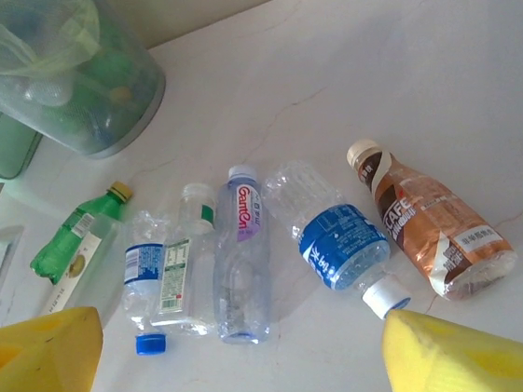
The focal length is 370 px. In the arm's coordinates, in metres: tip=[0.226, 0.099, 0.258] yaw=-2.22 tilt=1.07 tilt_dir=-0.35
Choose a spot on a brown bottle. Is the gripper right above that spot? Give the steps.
Brown bottle: at (430, 227)
Going straight down, the gripper lands at: (391, 381)
Gap right in the picture: about 0.053 m
Gap up in the picture: about 0.097 m
Picture right, in the arm's axes = (cos(yaw), sin(yaw)) = (cos(-2.22), sin(-2.22)) = (-0.605, -0.797)
Picture up, in the arm's axes = (-sin(yaw), cos(yaw)) = (0.797, -0.605)
Move = gap right * picture right + gap up * picture up = 0.053 * (-0.605, -0.797) + 0.097 * (0.797, -0.605) = (0.045, -0.101) m
New position = tip + move = (0.226, 0.099) + (0.045, -0.101) = (0.271, -0.002) m
Length of the move = sqrt(0.045^2 + (-0.101)^2) = 0.111 m
Lined up (within 0.02 m)? 0.111 >= 0.02, so no
